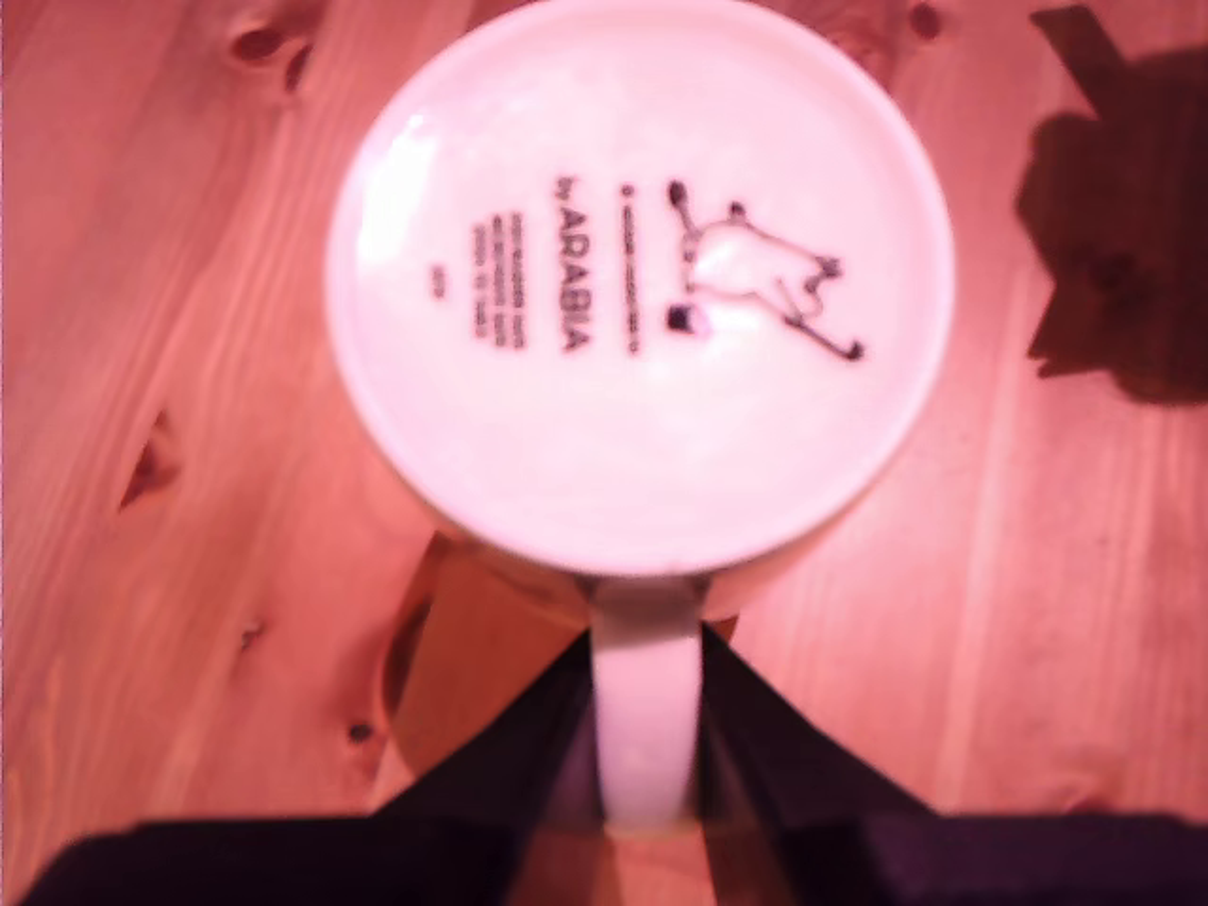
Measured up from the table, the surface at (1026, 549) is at 0.000 m.
